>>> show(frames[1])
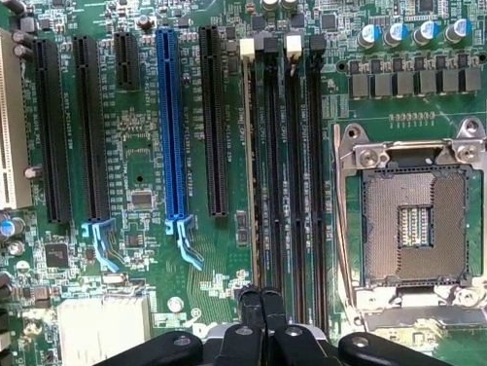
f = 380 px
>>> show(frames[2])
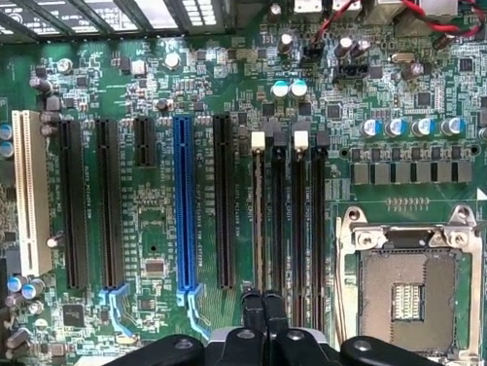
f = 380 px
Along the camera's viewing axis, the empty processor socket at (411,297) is 20.3 cm out.
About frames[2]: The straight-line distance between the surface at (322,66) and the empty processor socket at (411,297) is 12.9 cm.
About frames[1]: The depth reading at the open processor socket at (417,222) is 19.0 cm.
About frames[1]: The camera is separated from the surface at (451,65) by 18.6 cm.
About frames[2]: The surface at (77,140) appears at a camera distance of 19.8 cm.
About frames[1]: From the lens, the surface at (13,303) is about 19.6 cm away.
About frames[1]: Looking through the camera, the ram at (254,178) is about 18.9 cm away.
